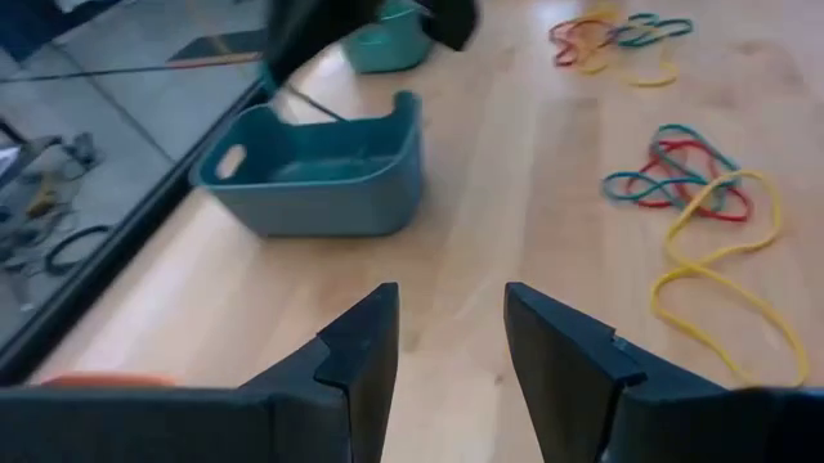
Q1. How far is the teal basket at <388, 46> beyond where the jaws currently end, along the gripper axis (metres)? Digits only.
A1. 0.373

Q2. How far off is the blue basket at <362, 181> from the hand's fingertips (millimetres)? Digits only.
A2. 148

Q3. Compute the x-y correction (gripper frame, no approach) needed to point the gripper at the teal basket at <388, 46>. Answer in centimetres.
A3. left by 4.0, up by 9.3

